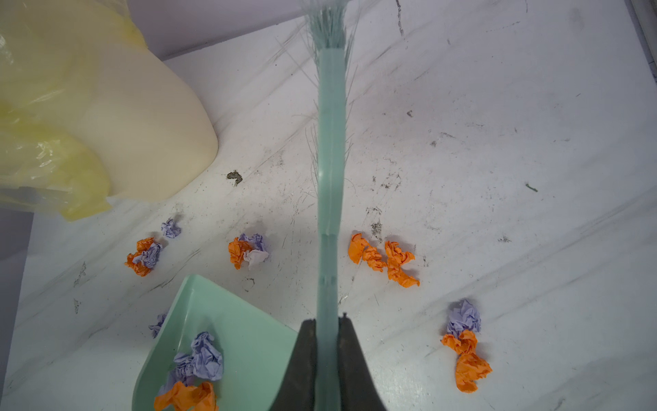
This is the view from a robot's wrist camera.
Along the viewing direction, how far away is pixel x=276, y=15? ~44.6 cm
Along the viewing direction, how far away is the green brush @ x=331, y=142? ~8.3 cm
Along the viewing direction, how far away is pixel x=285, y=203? ~37.1 cm
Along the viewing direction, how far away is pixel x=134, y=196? ~37.1 cm
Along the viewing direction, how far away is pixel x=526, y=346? ~26.5 cm
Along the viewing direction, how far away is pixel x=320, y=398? ~7.3 cm
